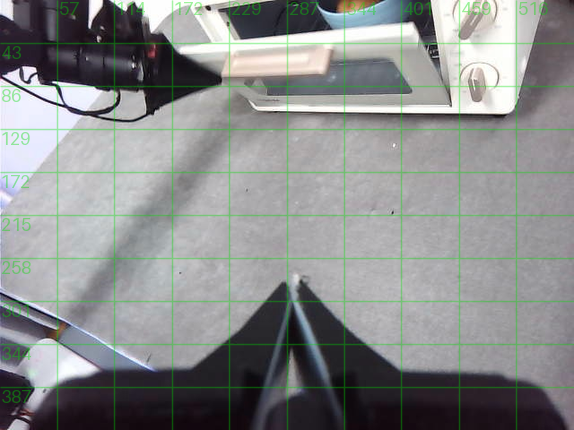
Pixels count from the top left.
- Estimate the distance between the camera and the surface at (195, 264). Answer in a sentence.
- The estimated depth of the surface at (195, 264) from the camera is 0.534 metres.
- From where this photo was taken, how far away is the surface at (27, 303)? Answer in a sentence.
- The distance between the camera and the surface at (27, 303) comes out to 0.625 metres.
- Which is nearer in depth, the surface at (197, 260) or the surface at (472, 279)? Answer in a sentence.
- Of the surface at (197, 260) and the surface at (472, 279), the shallower in depth is the surface at (472, 279).
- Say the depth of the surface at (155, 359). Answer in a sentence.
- The surface at (155, 359) appears at a camera distance of 0.475 metres.
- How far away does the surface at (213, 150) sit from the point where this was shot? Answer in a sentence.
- The depth at the surface at (213, 150) is 0.657 metres.
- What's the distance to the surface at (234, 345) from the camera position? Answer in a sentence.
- The camera is separated from the surface at (234, 345) by 0.088 metres.
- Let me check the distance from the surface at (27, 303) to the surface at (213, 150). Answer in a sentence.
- The distance of the surface at (27, 303) from the surface at (213, 150) is about 0.370 metres.
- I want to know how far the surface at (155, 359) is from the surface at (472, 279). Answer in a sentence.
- The Euclidean distance from the surface at (155, 359) to the surface at (472, 279) measures 0.359 metres.
